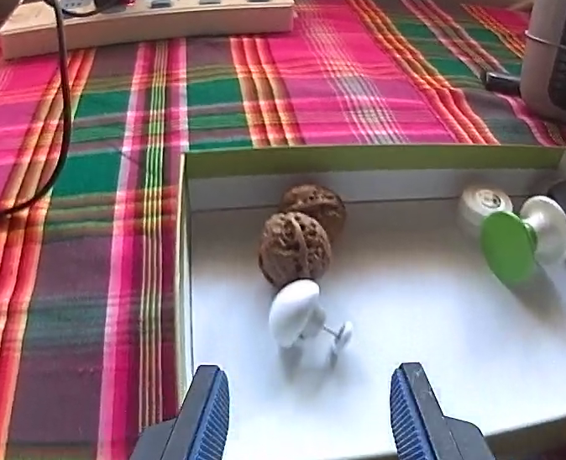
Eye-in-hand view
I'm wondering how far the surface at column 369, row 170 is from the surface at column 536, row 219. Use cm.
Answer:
Approximately 8.3 cm
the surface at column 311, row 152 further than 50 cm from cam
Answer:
No
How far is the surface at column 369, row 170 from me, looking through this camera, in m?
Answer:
Approximately 0.244 m
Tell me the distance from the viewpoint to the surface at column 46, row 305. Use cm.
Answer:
Approximately 20.4 cm
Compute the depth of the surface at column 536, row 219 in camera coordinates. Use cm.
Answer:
Approximately 21.8 cm
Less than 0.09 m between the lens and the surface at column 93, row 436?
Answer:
No
